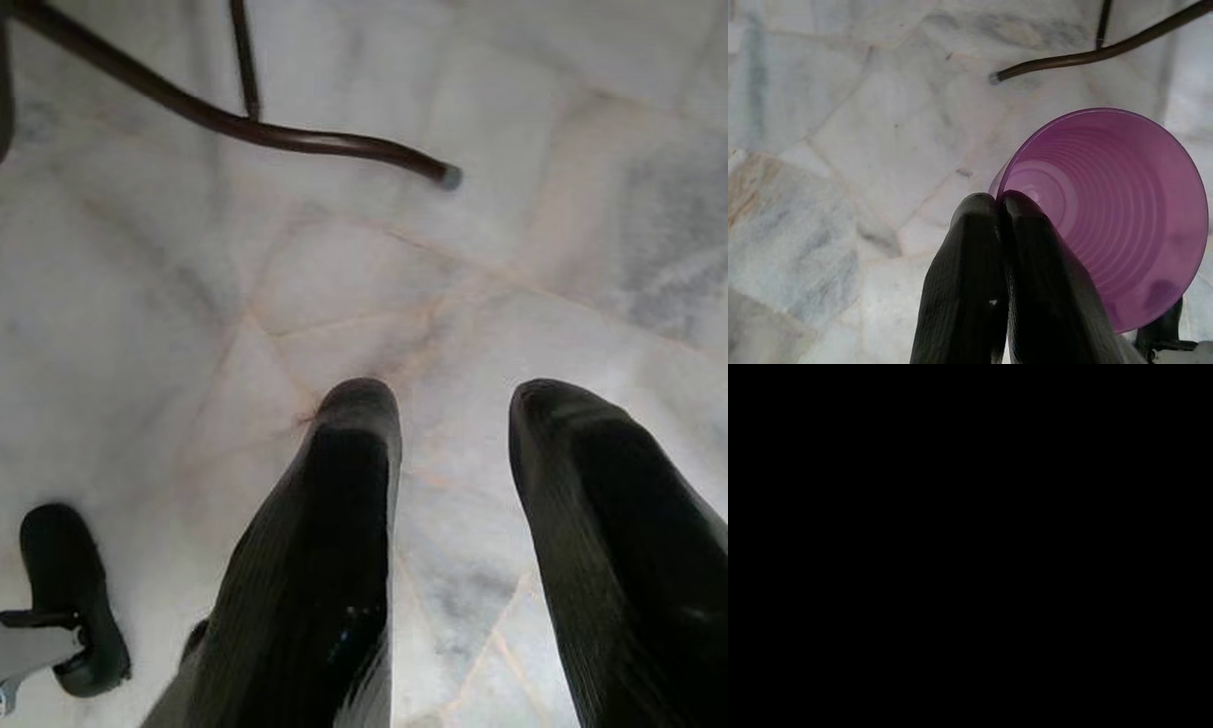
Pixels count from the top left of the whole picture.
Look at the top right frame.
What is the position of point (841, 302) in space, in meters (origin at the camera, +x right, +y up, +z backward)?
(-0.295, -0.271, -0.692)

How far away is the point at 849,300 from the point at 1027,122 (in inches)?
22.19

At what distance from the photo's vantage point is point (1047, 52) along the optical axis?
0.720 m

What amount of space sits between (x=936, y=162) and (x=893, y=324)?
0.370 m

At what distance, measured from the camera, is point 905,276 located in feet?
2.249

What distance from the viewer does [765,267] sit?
718 millimetres

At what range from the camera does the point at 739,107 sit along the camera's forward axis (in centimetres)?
81.3

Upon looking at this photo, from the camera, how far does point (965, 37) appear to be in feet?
2.474

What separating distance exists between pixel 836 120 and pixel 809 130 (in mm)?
75

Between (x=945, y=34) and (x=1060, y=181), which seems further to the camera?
(x=945, y=34)

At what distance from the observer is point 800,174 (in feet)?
2.441

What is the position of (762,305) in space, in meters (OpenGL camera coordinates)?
(-0.484, -0.285, -0.708)

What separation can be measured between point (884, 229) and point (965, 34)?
0.507 meters

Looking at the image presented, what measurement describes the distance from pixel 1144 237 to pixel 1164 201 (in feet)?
0.058

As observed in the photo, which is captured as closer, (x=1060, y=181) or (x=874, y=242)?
(x=1060, y=181)

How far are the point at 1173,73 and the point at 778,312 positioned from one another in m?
1.043

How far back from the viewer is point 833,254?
706mm

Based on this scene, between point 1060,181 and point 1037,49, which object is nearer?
point 1060,181

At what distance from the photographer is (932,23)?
780mm

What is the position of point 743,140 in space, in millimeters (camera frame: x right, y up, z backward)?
(-587, 105, -786)

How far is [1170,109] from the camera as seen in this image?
678 millimetres
